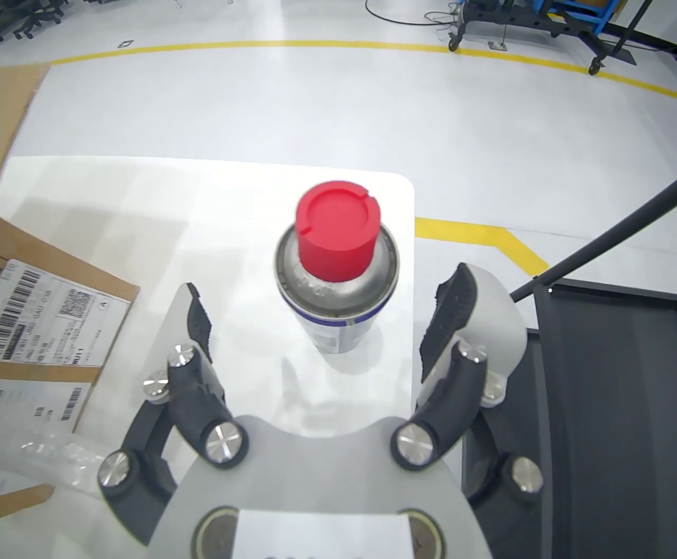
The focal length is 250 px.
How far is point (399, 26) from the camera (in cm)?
178.5
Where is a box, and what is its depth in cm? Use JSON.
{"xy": [64, 309], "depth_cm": 20.6}
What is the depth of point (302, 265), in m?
0.117
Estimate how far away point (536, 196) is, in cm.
104.8
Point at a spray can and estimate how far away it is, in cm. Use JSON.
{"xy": [337, 261], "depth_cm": 10.0}
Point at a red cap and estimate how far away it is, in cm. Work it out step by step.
Location: (337, 214)
Opposite edges: (337, 181), (337, 281)
Size in the image = 281 - 181 = 100 px
Real size ≈ 4.2 cm
Depth = focal length · real size / size in the image = 250 · 4.2 / 100 = 10.5 cm
